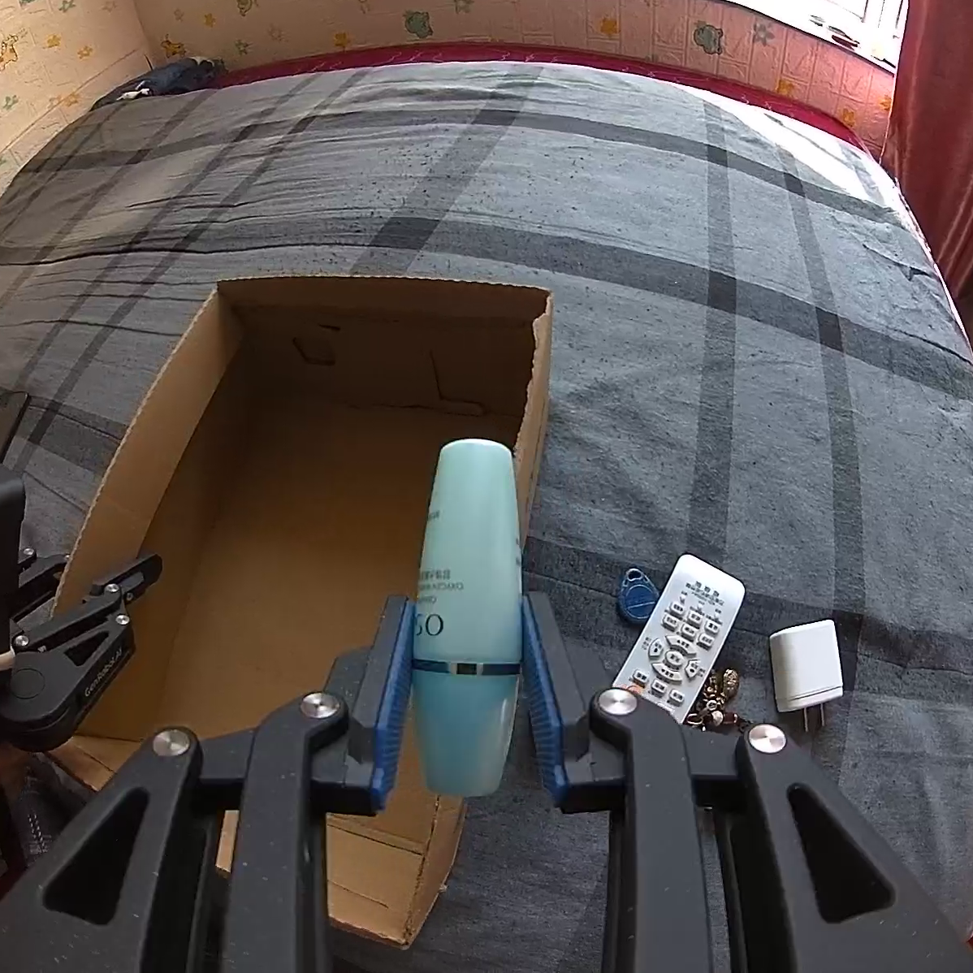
From this vantage point, how far off is the bed at (762, 308)?
[1] 204 mm [2] 382 mm
2
For this photo, is the light blue bottle at (471, 616) or the cardboard box at (356, 421) closer to the camera?
[1] the light blue bottle [2] the cardboard box
1
Quick check: width of the light blue bottle at (471, 616)?
[1] 24 mm [2] 36 mm
1
Judging from the image, how far is the bed at (762, 308) from the cardboard box at (356, 421)?
[1] 369 mm [2] 217 mm [3] 630 mm
1
